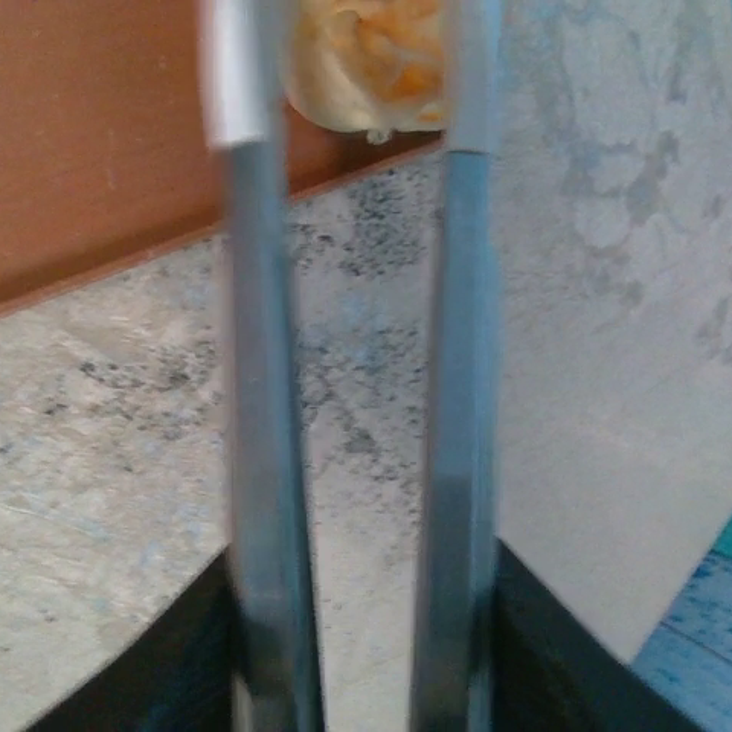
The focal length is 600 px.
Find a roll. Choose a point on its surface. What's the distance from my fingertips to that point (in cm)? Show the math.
Where the fingertips would meet: at (364, 566), depth ≈ 9.6 cm
Roll: at (363, 54), depth ≈ 14.0 cm
Ahead = object depth − fingertip depth = 14.0 − 9.6 = 4.4 cm
Right of the fingertips ≈ 0.0 cm
Down from the fingertips ≈ -10.5 cm
Straight-line distance = √(ahead² + right² + down²) = √(4.4² + 0.0² + (-10.5)²) = 11.4 cm
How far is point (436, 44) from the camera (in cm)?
14.2
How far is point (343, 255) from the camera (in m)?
0.195
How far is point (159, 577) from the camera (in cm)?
18.6
